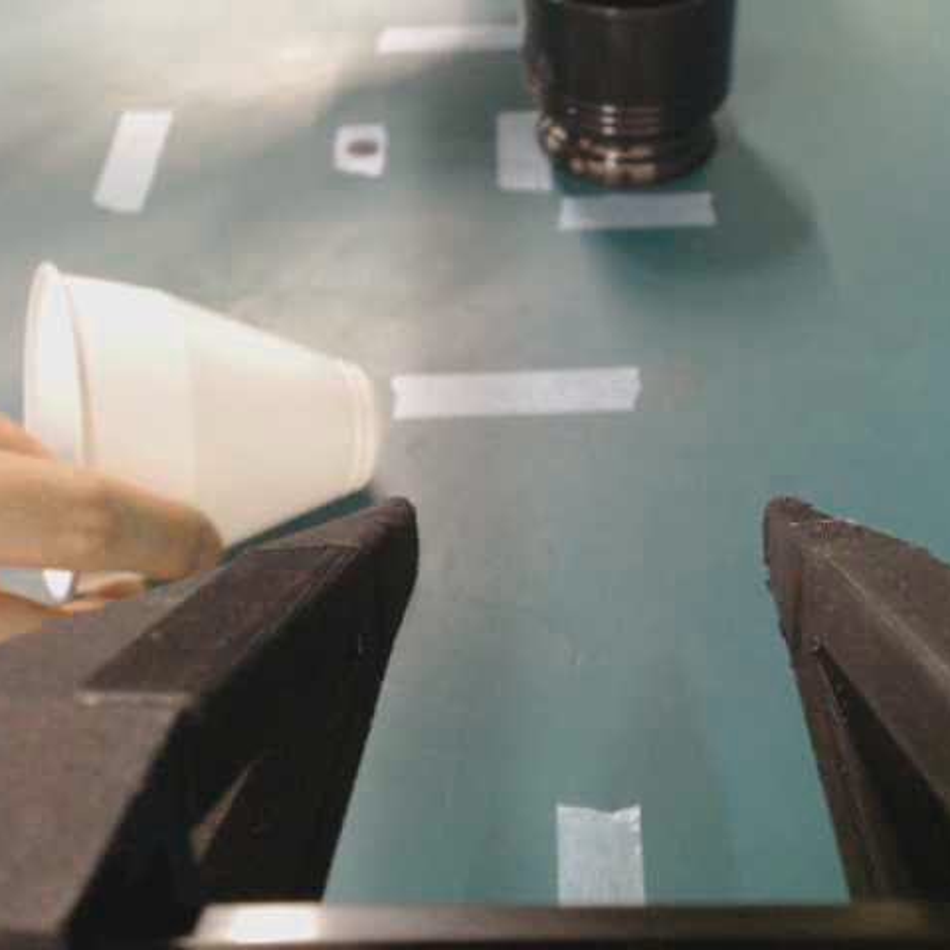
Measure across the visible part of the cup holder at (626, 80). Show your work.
Physical size: about 6.6 cm
Edge pixels: (533, 93), (727, 93)
Size in pixels = 727 - 533 = 194 px
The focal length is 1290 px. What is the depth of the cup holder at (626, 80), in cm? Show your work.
Distance = focal length * physical size / size in pixels = 1290 * 6.6 / 194 = 43.9 cm
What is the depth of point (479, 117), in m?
0.472
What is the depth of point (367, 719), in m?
0.138
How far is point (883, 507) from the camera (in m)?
0.341
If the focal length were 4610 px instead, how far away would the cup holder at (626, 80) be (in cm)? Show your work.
Distance = focal length * physical size / size in pixels = 4610 * 6.6 / 194 = 156.8 cm
